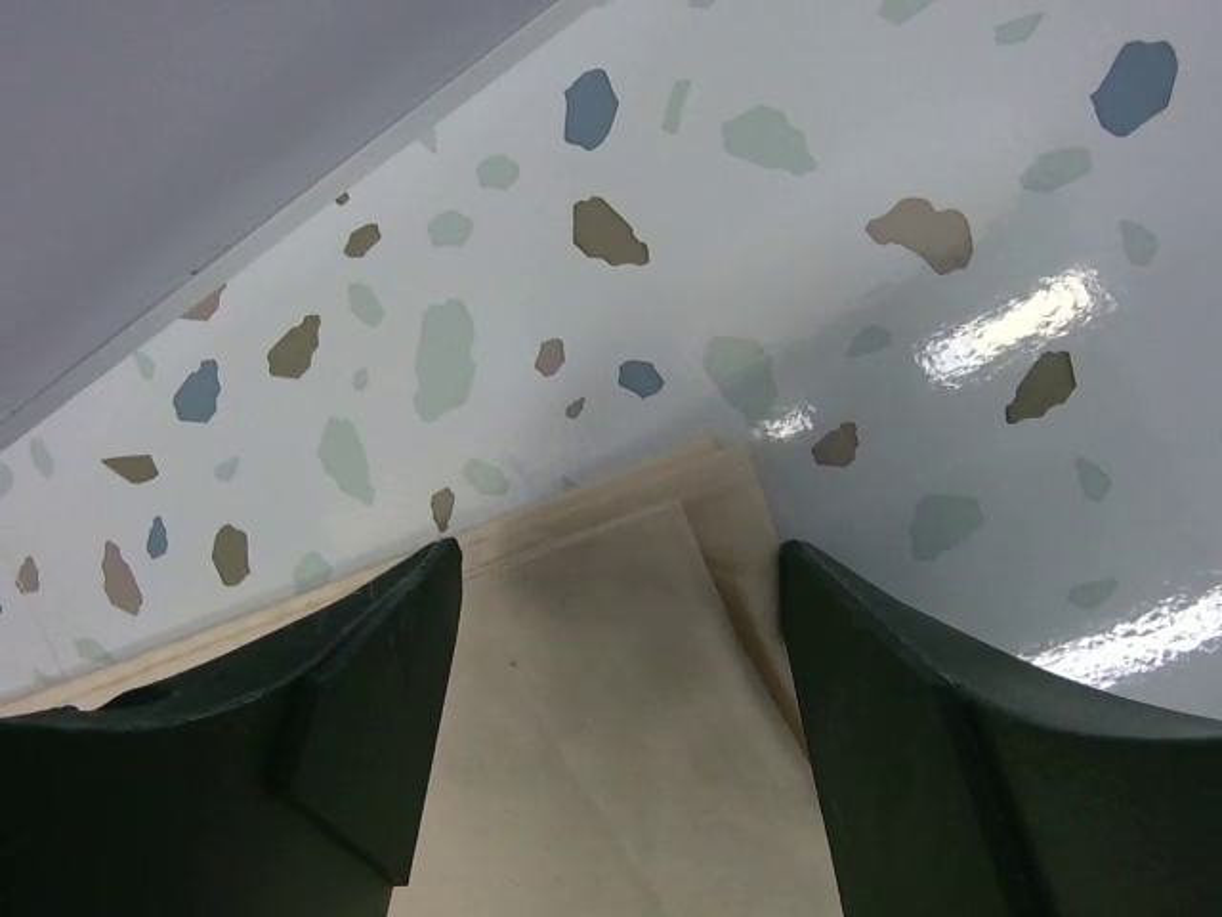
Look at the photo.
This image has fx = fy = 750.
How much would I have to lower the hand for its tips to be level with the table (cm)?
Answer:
1.5
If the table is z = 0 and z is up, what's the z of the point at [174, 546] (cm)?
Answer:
0.0
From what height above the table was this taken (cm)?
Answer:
15.7
